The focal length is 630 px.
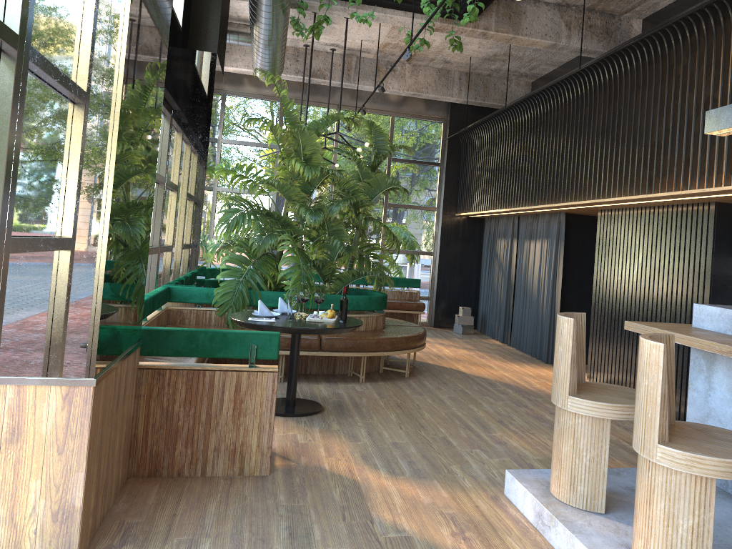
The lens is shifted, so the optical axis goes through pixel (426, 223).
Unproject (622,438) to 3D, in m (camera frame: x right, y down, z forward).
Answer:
(1.60, 1.75, 5.16)

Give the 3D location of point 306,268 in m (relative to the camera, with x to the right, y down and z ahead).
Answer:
(-1.26, 0.47, 6.67)

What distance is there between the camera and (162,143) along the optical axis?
6.40m

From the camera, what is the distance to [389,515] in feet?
11.0

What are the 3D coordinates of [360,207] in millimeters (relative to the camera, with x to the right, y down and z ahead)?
(-777, -189, 7477)

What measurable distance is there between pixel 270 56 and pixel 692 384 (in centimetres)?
570

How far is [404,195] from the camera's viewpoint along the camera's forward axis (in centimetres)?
719

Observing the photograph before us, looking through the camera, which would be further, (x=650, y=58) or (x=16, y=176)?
(x=650, y=58)

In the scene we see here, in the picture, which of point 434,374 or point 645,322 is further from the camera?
point 434,374

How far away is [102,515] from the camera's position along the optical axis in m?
3.03

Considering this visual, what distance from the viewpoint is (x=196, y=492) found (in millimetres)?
3472

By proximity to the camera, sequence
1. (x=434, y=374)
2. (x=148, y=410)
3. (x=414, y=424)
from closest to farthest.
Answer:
1. (x=148, y=410)
2. (x=414, y=424)
3. (x=434, y=374)

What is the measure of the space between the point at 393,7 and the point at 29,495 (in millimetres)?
5795

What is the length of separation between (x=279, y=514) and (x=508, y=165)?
666 cm

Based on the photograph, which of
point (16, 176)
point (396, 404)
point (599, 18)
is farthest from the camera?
point (599, 18)

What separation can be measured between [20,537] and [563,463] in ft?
8.20

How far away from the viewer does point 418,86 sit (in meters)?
10.6

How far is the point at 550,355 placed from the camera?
27.7 feet

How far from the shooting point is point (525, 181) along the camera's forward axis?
27.9ft

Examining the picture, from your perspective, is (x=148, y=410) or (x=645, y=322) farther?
(x=645, y=322)

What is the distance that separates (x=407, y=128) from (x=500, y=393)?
20.3 feet

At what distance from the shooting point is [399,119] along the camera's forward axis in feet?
37.5

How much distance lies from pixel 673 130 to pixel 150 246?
5011 millimetres
